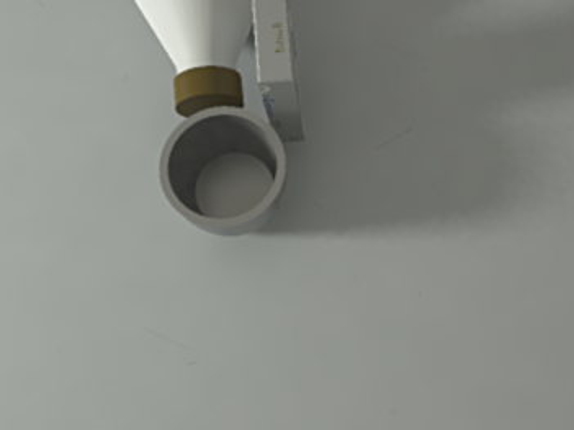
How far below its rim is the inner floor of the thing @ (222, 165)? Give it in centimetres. 4
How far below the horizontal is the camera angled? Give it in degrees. 75
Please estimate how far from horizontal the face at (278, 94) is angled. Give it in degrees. 90
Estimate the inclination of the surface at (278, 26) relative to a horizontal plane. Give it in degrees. 1
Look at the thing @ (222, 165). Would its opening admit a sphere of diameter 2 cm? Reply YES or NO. YES.
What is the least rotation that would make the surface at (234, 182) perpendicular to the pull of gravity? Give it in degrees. 0
